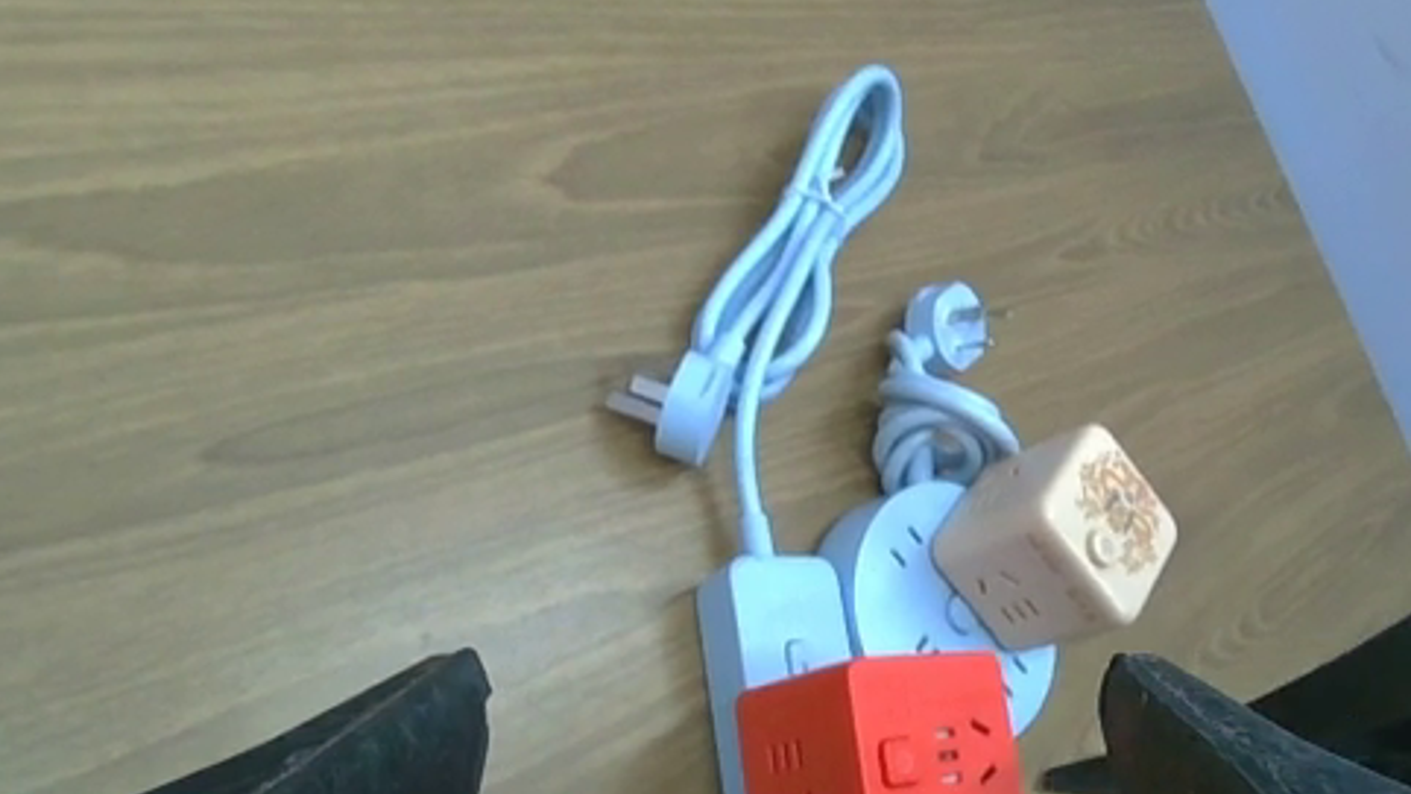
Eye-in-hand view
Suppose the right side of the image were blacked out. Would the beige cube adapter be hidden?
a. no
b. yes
b

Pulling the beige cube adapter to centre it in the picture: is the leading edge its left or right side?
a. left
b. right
a

